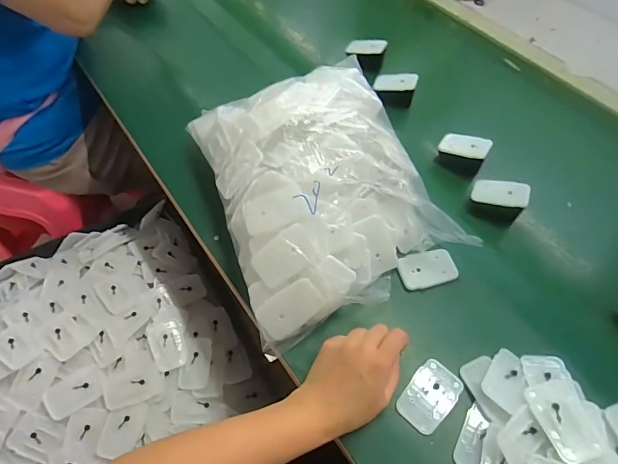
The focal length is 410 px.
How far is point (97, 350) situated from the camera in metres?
0.55

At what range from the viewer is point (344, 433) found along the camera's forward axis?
0.38 m

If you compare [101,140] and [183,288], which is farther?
[101,140]

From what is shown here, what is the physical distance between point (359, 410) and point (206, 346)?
282mm

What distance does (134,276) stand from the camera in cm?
64.2

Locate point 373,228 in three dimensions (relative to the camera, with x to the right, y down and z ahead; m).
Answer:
(0.077, -0.005, 0.485)

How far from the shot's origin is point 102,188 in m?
0.82

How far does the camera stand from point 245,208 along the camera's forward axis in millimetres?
452

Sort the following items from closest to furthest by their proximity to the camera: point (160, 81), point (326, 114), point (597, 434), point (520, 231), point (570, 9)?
1. point (597, 434)
2. point (326, 114)
3. point (520, 231)
4. point (160, 81)
5. point (570, 9)

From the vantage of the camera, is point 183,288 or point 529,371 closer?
point 529,371

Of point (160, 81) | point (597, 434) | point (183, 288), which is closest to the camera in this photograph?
point (597, 434)

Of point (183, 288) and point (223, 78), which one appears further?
point (223, 78)

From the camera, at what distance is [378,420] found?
40.5cm

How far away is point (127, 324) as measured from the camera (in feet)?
1.90

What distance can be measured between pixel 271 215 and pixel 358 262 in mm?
115

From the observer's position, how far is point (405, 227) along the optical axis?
0.50 m

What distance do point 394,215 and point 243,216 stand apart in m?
0.18

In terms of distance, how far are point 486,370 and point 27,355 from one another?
0.56 m

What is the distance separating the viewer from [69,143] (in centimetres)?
75.4

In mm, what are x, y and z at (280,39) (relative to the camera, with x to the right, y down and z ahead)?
(-59, -399, 840)

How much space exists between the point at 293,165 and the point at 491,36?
0.62 meters

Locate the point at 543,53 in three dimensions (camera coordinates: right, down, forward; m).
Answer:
(0.447, -0.342, 0.776)

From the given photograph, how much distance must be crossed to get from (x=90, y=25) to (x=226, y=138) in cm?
31.0
